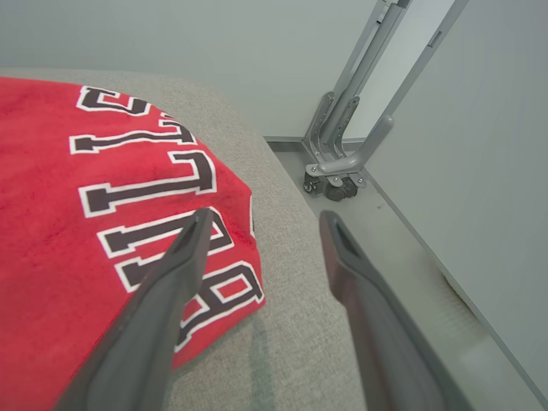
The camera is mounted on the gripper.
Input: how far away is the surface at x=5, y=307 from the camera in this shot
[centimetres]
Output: 9.2 cm
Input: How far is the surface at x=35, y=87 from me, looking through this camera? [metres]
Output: 0.129 m
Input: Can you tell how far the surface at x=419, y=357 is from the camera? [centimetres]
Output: 6.0 cm
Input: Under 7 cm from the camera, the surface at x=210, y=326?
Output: no
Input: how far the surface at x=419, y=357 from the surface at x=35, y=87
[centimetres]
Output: 18.6 cm
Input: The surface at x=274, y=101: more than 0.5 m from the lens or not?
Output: yes
